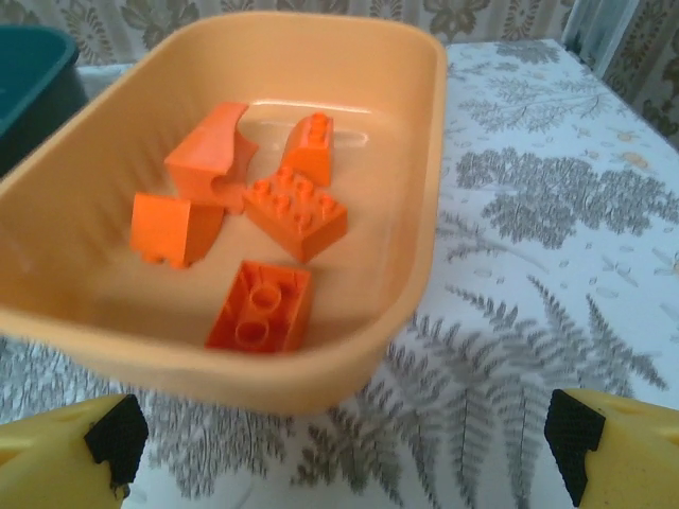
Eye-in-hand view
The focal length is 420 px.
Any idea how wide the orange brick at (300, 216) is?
Approx. 3.3cm

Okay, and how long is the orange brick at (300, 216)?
Approx. 5.0cm

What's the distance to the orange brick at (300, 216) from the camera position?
Approx. 20.1cm

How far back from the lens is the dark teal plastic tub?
Approx. 20.5cm

